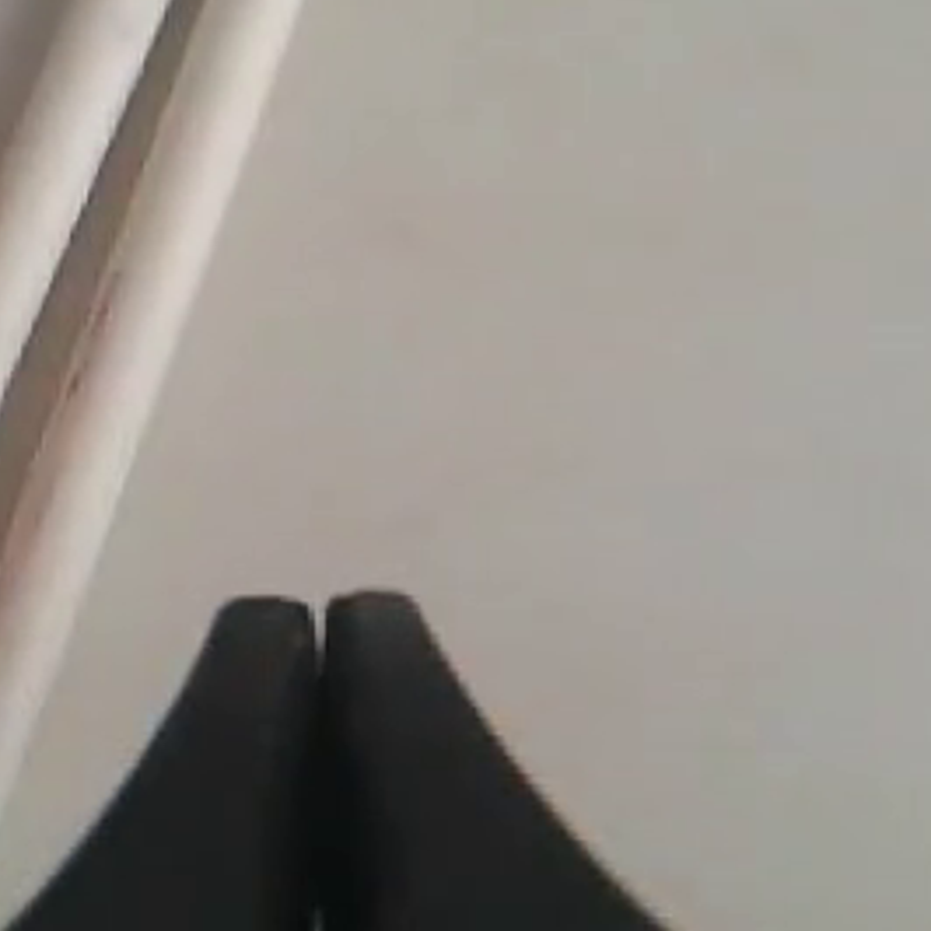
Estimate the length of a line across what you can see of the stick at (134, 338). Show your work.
Real size ≈ 1.4 cm
Opposite edges: (90, 322), (172, 353)
Size in pixels = sqrt((172 - 90)^2 + (353 - 322)^2) = 88 px
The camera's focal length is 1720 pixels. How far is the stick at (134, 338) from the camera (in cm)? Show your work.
Distance from the camera = focal length * real size / size in pixels = 1720 * 1.4 / 88 = 27.4 cm
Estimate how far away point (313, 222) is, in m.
0.277
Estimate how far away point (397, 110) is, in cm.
27.8
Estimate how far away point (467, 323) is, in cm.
27.8
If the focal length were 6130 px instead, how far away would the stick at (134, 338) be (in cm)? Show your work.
Distance from the camera = focal length * real size / size in pixels = 6130 * 1.4 / 88 = 97.5 cm
